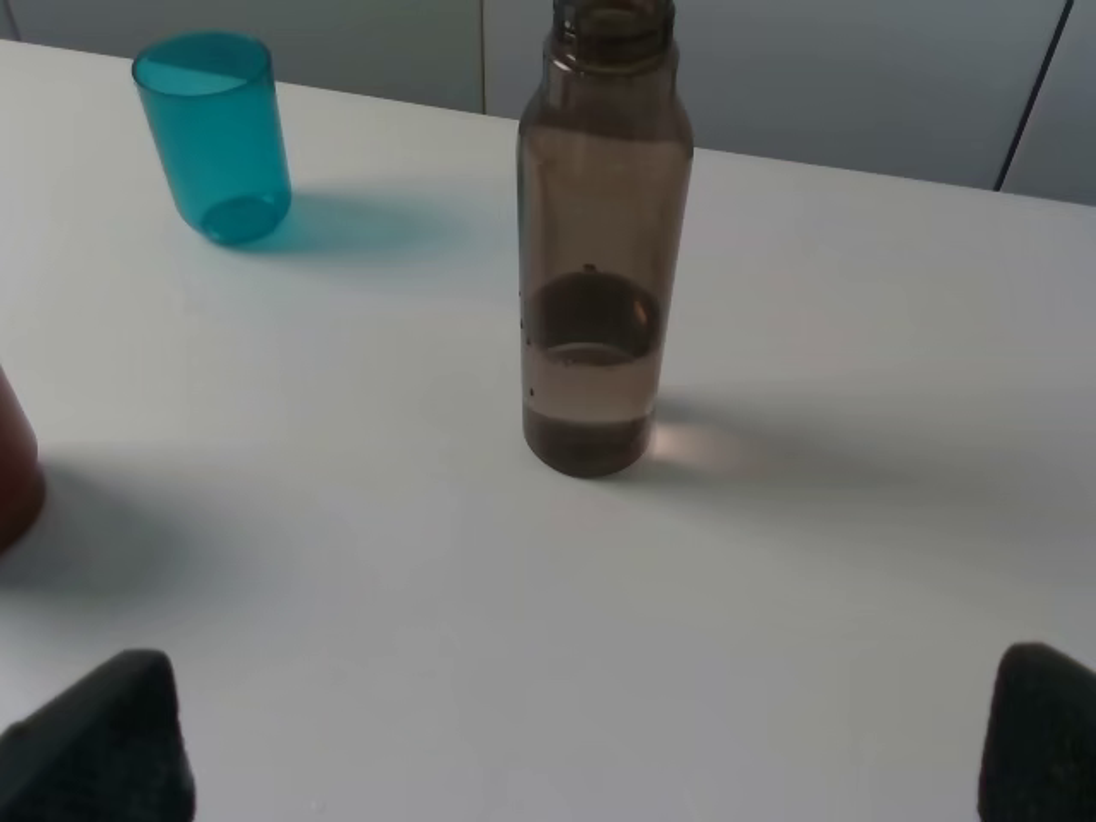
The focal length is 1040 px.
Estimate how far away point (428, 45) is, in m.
0.832
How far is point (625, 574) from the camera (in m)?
0.440
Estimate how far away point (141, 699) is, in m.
0.116
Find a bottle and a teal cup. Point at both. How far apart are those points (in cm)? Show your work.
Bottle: pixel (600, 242), depth ≈ 37.2 cm
Teal cup: pixel (213, 139), depth ≈ 53.8 cm
Offset in the image plane ≈ 20.6 cm
Depth offset = 53.8 - 37.2 = 16.6 cm
Total distance = sqrt(offset in the image plane^2 + depth offset^2) = sqrt(20.6^2 + 16.6^2) = 26.5 cm
